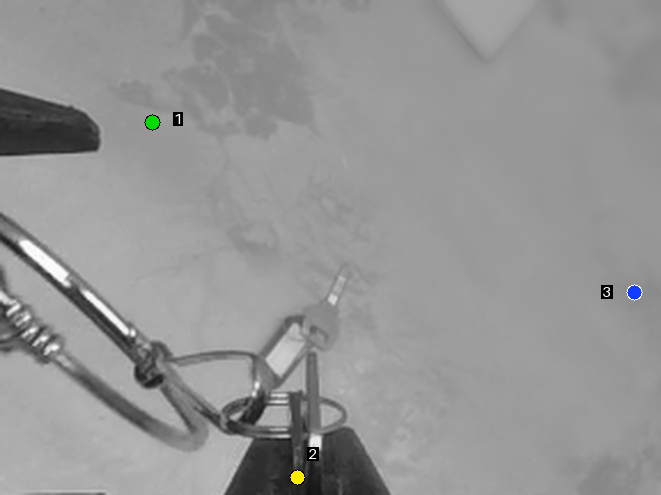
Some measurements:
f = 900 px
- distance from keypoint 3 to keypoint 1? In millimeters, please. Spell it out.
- three hundred sixty millimetres
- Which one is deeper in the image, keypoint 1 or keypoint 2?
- keypoint 1
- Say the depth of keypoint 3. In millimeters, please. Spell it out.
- six hundred forty-four millimetres
